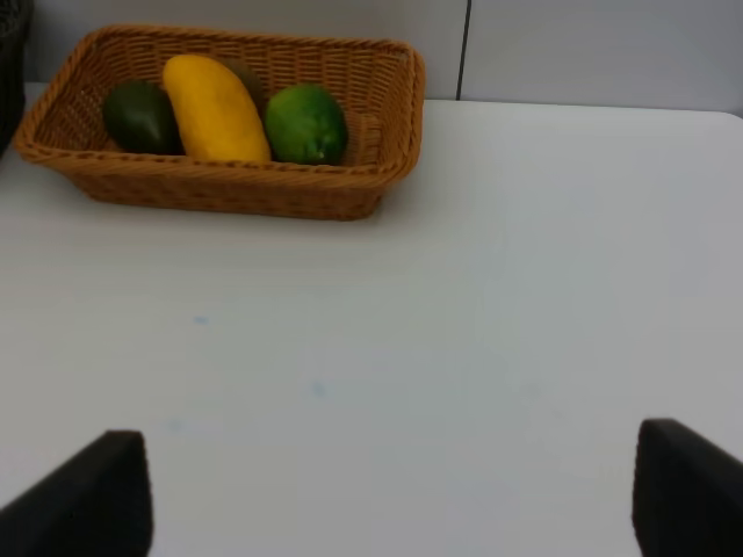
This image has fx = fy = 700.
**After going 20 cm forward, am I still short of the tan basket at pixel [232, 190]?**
yes

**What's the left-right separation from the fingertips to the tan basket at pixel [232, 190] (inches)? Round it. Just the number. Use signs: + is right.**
-4

